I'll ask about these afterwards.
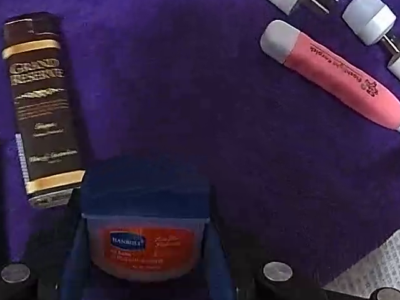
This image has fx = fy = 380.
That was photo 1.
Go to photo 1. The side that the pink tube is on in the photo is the right.
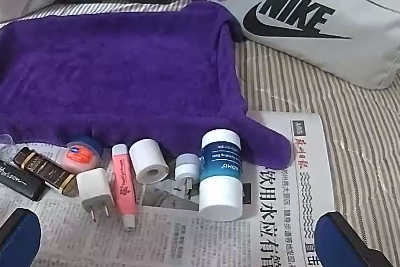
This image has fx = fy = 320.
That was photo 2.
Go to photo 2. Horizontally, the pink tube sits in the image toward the left.
